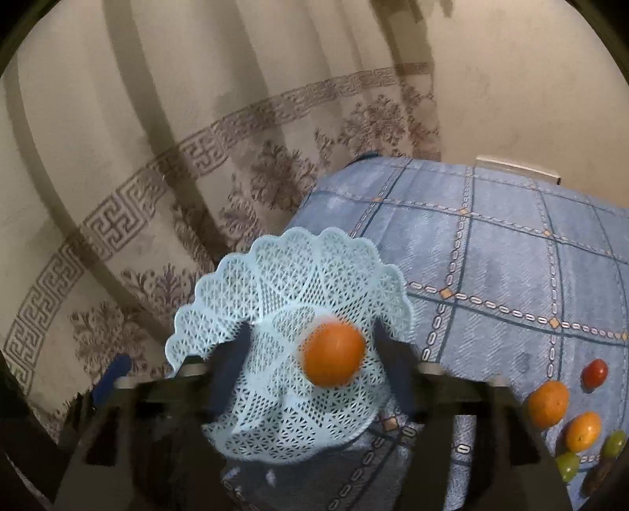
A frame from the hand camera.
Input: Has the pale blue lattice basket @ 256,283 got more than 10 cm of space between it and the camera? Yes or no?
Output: Yes.
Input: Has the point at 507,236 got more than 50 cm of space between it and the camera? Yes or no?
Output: No.
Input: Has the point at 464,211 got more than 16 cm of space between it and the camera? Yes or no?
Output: Yes.
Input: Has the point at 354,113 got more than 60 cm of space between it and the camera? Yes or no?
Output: No.
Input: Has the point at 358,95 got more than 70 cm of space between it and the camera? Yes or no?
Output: No.
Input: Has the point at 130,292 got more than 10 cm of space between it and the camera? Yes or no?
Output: Yes.
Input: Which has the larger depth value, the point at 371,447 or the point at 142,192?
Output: It would be the point at 142,192.
